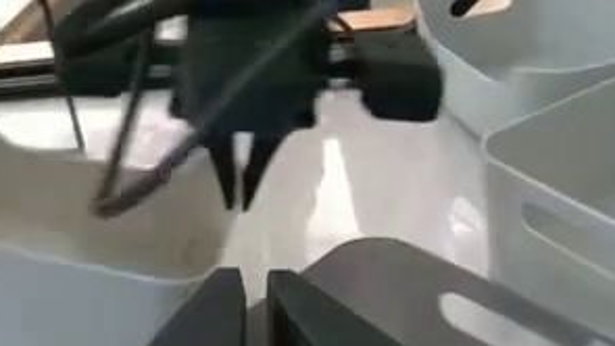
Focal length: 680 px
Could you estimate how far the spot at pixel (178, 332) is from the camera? 7.9 centimeters.
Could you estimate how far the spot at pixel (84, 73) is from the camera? 31.2 centimeters.
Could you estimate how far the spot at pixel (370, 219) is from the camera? 47.0 centimeters.
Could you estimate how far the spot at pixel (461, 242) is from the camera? 44.2 centimeters.
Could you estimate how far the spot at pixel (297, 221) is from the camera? 47.4 centimeters.
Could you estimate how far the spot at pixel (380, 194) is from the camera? 49.2 centimeters.
